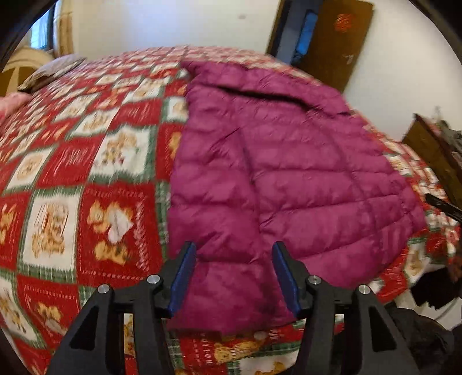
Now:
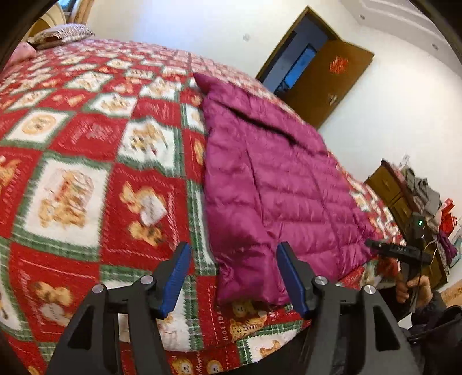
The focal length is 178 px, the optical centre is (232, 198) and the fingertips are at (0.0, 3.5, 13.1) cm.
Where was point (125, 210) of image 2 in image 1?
[90, 231]
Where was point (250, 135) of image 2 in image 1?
[244, 111]
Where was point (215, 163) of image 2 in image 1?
[186, 154]
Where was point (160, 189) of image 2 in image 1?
[127, 200]
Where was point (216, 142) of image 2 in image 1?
[192, 127]
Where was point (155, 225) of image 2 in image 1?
[121, 242]
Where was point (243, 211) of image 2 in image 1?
[215, 209]
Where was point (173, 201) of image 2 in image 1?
[142, 211]
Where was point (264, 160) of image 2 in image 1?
[259, 135]
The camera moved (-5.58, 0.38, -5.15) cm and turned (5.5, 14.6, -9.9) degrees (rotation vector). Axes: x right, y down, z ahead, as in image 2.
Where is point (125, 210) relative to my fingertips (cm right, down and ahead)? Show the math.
In image 1: (90, 231)
Lens distortion: too large to triangulate
Estimated depth: about 12.9 cm
Right of the camera: about -9.0 cm
Down from the camera: about 1.0 cm
From the fingertips = (right, down, depth) - fingertips = (-9.0, 1.0, 12.9) - (0.0, 3.5, 13.1) = (-9.0, -2.5, -0.2) cm
Between the fingers? no
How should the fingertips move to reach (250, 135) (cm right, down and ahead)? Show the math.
In image 1: (244, 111)
Lens distortion: small
Without the rotation = (244, 111) rotated by (-5.5, -14.6, 9.9) degrees = (212, 130)
Parallax in x = 212 - 250 = -38 px
Pixels from centre = 212 - 232 = -20 px
Depth = (focal length * move right - pixels from centre * move ahead) / parallax = (178 * (-5.58) - (-20) * (-5.15)) / (-38) = (-993.24 - 103) / (-38) = -1096.24 / (-38) = 28.8 cm
Right of the camera: about 3.0 cm
Down from the camera: about -10.7 cm
From the fingertips = (right, down, depth) - fingertips = (3.0, -10.7, 28.8) - (0.0, 3.5, 13.1) = (3.0, -14.2, 15.7) cm
Between the fingers? no
